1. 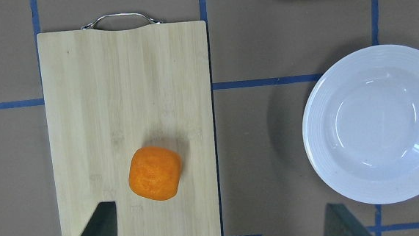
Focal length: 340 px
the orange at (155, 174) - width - 65 mm
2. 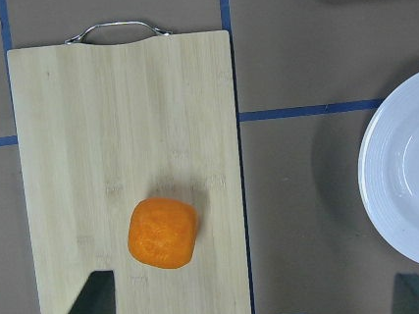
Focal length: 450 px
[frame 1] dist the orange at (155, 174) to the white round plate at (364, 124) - 274 mm
